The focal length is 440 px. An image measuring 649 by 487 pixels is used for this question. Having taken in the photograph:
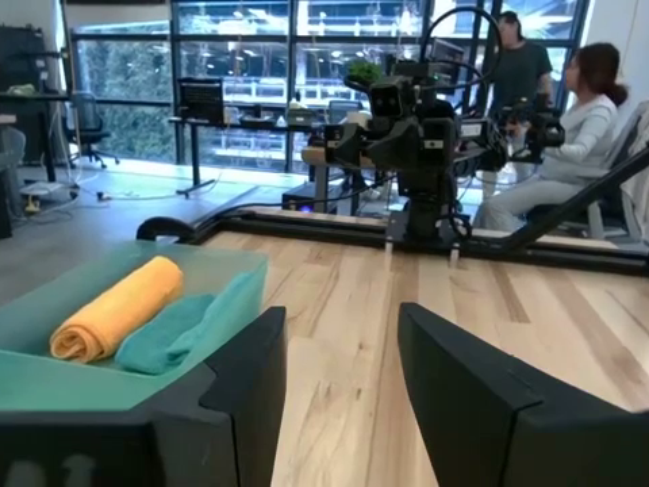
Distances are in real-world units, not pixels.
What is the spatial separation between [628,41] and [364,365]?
130.12 inches

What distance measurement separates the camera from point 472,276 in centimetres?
58.3

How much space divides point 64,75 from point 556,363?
12.958 ft

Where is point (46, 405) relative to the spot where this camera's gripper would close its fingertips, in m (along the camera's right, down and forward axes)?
(-0.188, 0.087, 0.166)

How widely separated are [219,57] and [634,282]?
11.223ft

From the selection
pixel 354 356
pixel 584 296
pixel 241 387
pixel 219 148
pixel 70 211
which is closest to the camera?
pixel 241 387

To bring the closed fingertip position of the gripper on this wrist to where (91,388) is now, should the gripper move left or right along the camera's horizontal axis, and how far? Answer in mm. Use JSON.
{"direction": "left", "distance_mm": 152}

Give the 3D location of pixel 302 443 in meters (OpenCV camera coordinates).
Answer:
(-0.016, 0.136, 0.295)

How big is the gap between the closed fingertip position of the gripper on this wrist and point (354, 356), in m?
0.30

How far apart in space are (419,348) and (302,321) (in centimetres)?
36.5

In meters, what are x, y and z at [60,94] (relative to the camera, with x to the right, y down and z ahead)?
(-1.946, -1.100, 3.101)

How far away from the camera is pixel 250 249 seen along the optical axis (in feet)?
2.09

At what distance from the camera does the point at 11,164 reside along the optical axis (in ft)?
8.16

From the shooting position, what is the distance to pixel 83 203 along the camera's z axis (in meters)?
2.94

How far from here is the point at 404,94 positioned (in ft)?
1.77

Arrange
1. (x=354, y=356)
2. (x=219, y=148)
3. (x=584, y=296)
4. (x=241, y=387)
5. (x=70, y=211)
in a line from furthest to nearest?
(x=219, y=148) > (x=70, y=211) > (x=584, y=296) > (x=354, y=356) > (x=241, y=387)

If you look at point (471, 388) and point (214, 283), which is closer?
point (471, 388)

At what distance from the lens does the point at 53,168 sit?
334.7 centimetres

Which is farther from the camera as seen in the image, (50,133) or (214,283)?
(50,133)

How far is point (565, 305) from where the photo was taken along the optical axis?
523 millimetres

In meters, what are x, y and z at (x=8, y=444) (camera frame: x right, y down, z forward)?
(-0.025, 0.016, 0.033)

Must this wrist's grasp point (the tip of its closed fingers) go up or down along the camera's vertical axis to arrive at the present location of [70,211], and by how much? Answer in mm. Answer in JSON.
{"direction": "up", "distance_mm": 229}

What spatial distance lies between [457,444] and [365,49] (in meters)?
3.46

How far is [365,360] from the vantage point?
390mm

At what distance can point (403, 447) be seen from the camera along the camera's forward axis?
0.977 ft

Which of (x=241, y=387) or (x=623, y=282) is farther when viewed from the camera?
(x=623, y=282)

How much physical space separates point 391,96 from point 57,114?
361.3cm
